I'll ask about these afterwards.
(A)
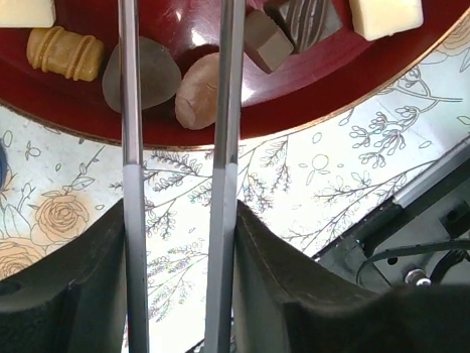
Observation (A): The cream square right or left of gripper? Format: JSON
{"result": "right"}
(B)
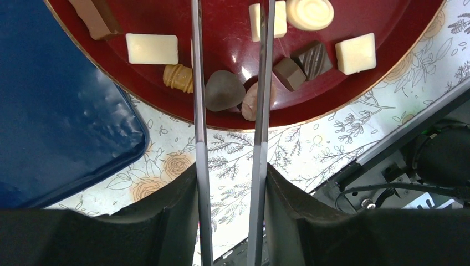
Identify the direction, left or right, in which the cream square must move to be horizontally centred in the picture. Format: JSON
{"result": "right"}
